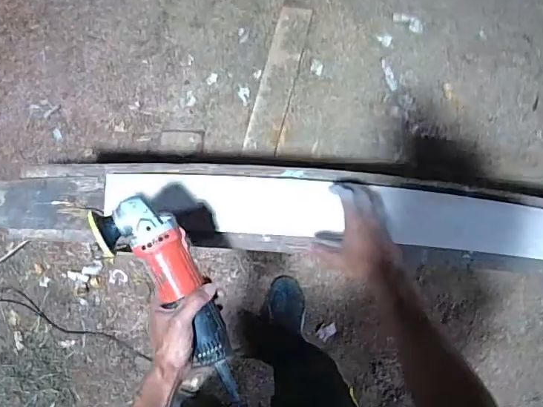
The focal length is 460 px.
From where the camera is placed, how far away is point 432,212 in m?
0.764

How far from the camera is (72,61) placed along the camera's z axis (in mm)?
1231

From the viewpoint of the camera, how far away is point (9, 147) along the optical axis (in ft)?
4.036

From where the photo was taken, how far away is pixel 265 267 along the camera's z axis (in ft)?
4.157

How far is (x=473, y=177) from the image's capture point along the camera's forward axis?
48.12 inches

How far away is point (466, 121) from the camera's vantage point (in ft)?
4.028

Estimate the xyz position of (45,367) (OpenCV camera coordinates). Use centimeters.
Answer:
(-69.5, 48.5, 121.7)

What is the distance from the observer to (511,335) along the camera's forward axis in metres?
1.285

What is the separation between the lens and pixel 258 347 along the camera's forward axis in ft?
4.142

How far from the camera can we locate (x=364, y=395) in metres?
1.291

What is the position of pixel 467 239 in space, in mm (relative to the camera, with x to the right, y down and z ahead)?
(349, 51, 762)

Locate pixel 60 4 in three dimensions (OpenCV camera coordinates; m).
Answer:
(-0.621, -0.654, 1.225)
